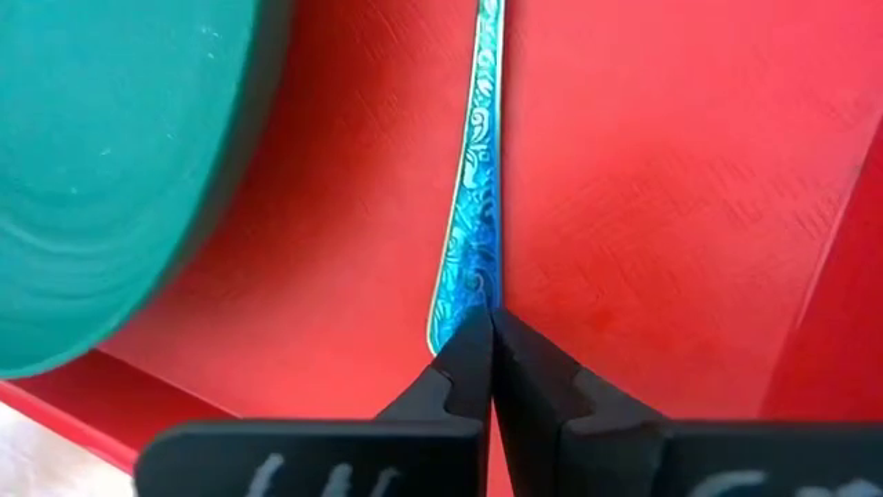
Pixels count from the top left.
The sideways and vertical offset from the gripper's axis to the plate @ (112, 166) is 12 cm to the left and 3 cm up.
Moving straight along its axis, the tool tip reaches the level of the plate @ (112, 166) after 5 cm.
